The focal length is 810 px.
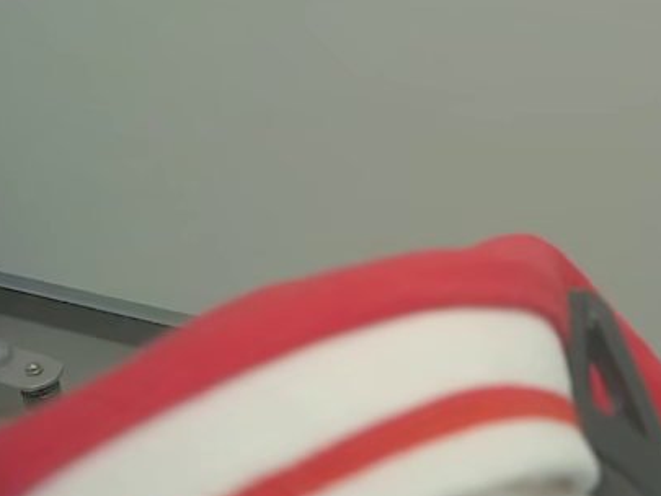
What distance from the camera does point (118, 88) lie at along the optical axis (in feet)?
2.587

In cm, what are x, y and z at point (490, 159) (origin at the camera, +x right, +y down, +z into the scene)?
(13.4, -7.4, 65.9)

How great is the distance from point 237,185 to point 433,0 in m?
0.266

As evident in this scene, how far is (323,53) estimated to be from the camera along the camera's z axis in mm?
681

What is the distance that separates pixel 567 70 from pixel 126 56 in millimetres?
398

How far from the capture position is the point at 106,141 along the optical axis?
2.705ft

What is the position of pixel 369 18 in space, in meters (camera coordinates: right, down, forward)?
(0.033, -0.183, 0.649)

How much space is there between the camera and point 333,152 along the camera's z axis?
723 millimetres

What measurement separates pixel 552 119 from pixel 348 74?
6.91 inches

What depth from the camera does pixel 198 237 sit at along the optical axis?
2.735ft

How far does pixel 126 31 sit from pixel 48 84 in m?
0.113

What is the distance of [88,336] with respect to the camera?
99.8 centimetres

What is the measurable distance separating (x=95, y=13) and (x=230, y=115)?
0.146 metres

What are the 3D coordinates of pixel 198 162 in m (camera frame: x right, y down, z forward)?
(-0.118, -0.079, 0.790)

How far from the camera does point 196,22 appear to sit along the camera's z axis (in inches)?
28.38

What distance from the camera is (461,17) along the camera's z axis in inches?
24.21

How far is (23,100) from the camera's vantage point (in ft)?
2.767
